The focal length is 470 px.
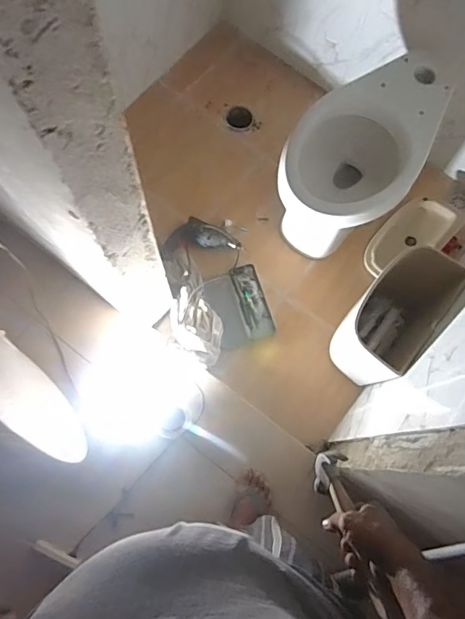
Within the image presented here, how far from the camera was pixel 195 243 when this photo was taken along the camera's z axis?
1.593 metres

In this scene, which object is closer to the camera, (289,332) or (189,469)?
(189,469)

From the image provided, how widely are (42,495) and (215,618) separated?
117.2 centimetres

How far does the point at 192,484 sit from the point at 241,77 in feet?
4.945

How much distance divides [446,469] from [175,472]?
0.902m

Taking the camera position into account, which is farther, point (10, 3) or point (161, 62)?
point (161, 62)

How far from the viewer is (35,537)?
126.9cm

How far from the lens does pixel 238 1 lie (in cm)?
194.6

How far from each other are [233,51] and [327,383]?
1329mm

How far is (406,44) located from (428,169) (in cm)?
41.4

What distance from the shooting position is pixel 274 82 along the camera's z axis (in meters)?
1.844

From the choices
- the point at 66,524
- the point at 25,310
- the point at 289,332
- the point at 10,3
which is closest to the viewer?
the point at 10,3

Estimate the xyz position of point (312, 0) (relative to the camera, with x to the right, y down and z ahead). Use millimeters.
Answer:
(274, -1054, 1655)

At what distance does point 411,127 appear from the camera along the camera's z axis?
1375 mm

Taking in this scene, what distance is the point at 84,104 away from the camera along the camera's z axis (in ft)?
2.111

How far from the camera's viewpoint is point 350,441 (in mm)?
1239

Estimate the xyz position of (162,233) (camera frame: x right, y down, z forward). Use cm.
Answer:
(-24.8, -26.7, 166.5)

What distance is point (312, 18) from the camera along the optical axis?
169.5 centimetres

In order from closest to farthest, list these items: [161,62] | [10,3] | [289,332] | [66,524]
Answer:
[10,3]
[66,524]
[289,332]
[161,62]

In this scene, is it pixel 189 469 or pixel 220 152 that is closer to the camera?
pixel 189 469

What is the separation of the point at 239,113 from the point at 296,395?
1083 mm

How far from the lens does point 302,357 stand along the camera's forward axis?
1595 millimetres

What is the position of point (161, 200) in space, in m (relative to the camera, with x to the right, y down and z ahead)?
(-0.258, -0.396, 1.723)
